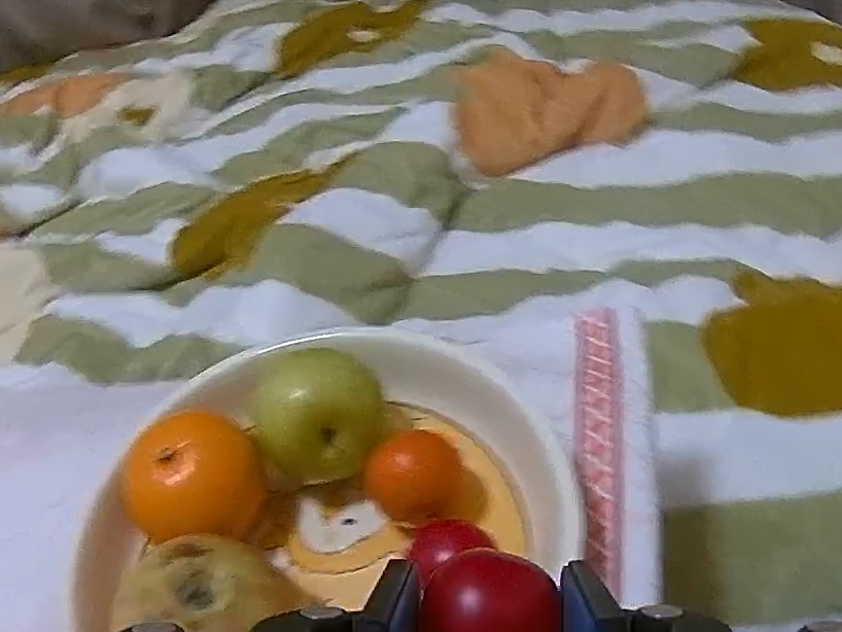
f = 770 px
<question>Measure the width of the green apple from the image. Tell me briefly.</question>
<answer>Probably around 5.2 cm.</answer>
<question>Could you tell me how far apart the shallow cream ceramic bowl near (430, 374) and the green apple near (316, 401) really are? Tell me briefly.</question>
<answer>Just about 5.5 cm.</answer>
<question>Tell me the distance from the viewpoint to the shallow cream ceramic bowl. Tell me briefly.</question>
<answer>About 31.8 cm from the camera.</answer>
